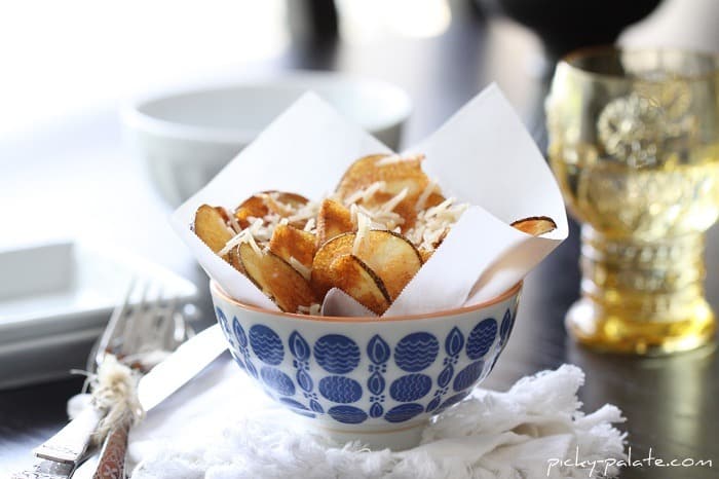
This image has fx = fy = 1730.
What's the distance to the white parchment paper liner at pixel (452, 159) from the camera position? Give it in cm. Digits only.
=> 71.7
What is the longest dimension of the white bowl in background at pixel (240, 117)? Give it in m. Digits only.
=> 0.158
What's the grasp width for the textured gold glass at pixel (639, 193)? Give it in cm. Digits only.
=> 7.0
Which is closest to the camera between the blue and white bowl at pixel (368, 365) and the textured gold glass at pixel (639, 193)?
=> blue and white bowl
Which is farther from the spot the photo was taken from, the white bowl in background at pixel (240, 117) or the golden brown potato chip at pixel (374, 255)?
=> white bowl in background
